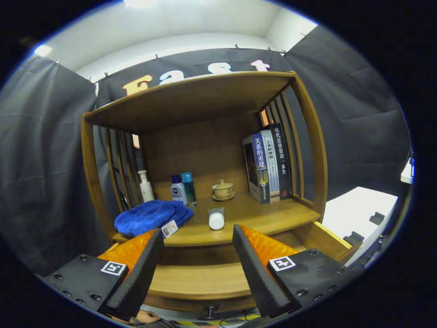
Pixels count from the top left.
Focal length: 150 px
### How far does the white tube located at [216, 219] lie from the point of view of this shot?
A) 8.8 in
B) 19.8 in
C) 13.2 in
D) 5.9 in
C

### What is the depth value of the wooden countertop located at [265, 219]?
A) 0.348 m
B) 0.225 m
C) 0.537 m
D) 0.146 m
A

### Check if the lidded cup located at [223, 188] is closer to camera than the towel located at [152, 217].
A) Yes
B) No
B

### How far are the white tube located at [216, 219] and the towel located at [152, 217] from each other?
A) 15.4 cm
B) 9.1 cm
A

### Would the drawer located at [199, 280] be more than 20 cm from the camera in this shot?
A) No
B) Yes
B

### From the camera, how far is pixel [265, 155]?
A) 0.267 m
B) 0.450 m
B

